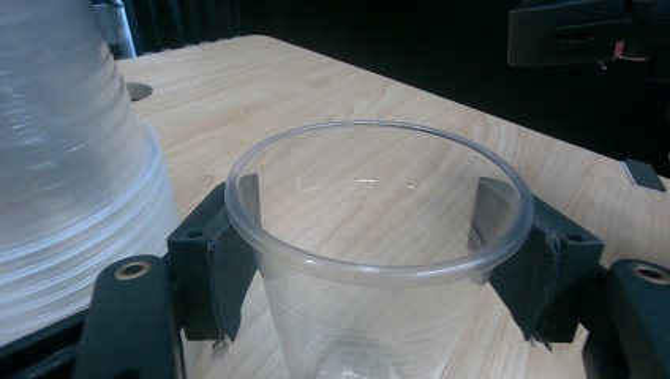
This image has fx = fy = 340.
closest to lens, pixel 165,49 or pixel 65,335	Pixel 65,335
camera range to pixel 342,310	7.0 cm
straight-line distance pixel 342,310 to pixel 165,49	242.0 cm
closer to viewer pixel 392,54 vs pixel 215,165	Pixel 215,165
range pixel 215,165 to pixel 222,125	5.9 cm
